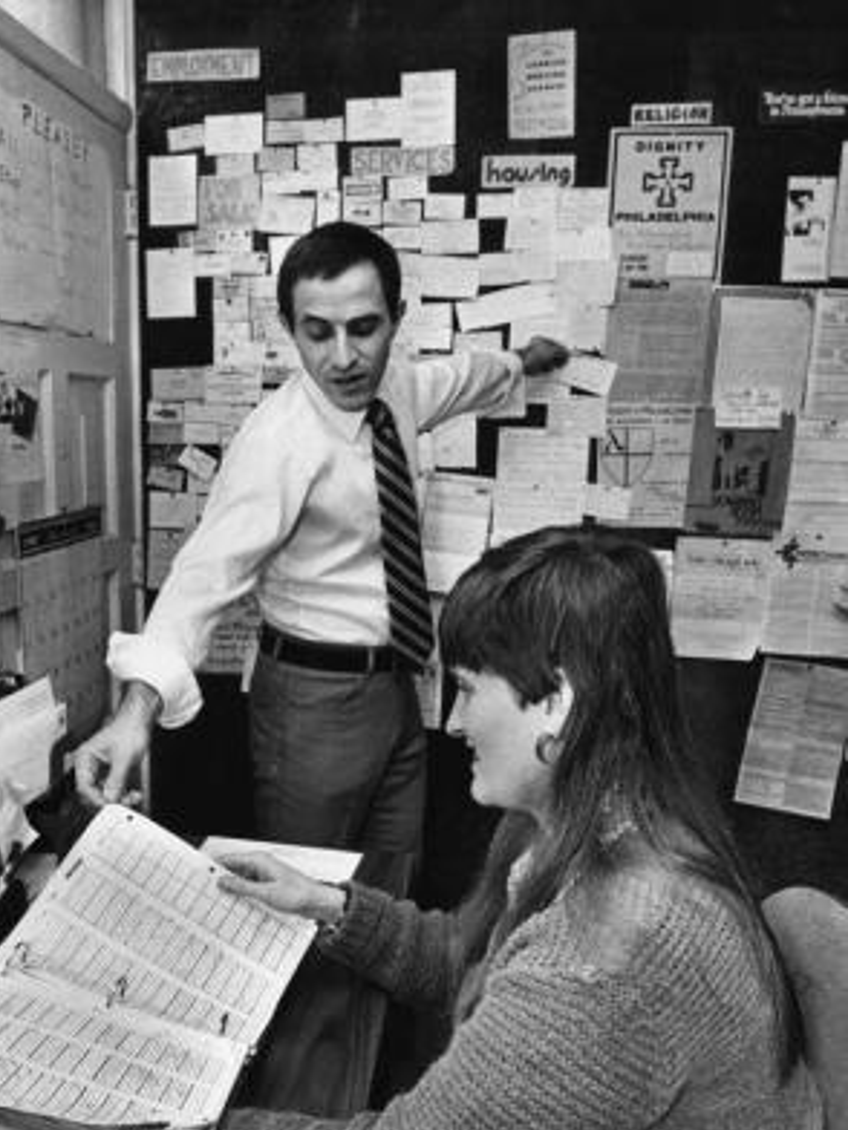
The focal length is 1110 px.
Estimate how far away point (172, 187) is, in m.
2.385
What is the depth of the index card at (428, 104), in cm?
224.2
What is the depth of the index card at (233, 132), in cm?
232.2
